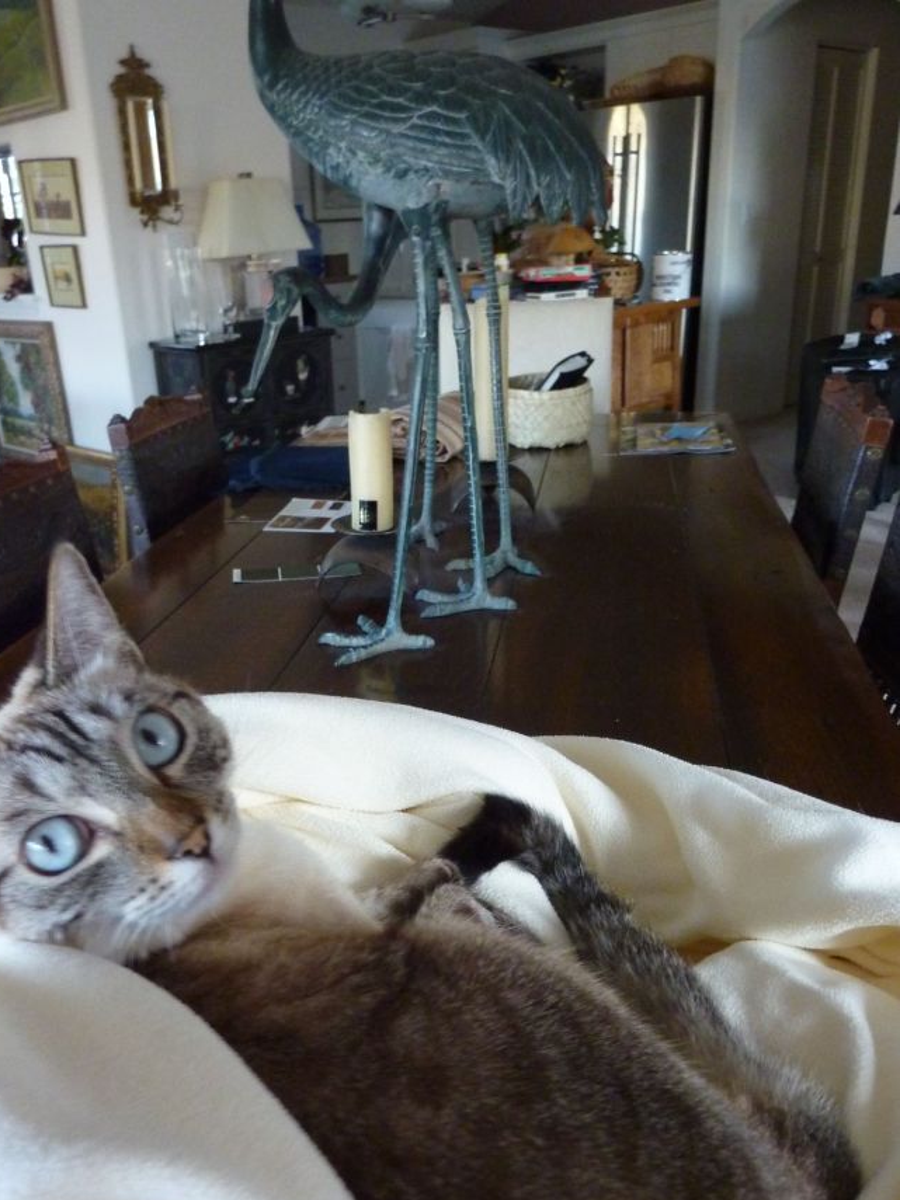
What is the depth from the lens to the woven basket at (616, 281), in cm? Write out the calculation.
Edges: (619, 254), (619, 303)
Physical span parallel to the image plane ≈ 17.9 cm
Span in the image = 303 - 254 = 49 px
Focal length ≈ 950 px
Depth = focal length · physical span / span in the image = 950 · 17.9 / 49 = 347.0 cm
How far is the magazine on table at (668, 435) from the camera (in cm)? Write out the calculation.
Edges: (616, 440), (732, 438)
Physical span parallel to the image plane ≈ 25.1 cm
Span in the image = √((732 - 616)² + (440 - 438)²) = 116 px
Depth = focal length · physical span / span in the image = 950 · 25.1 / 116 = 205.6 cm
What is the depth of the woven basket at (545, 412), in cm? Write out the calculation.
Edges: (507, 416), (592, 416)
Physical span parallel to the image plane ≈ 17.8 cm
Span in the image = 592 - 507 = 85 px
Depth = focal length · physical span / span in the image = 950 · 17.8 / 85 = 198.9 cm
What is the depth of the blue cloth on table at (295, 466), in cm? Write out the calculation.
Edges: (228, 469), (348, 469)
Physical span parallel to the image plane ≈ 24.6 cm
Span in the image = 348 - 228 = 120 px
Depth = focal length · physical span / span in the image = 950 · 24.6 / 120 = 194.8 cm
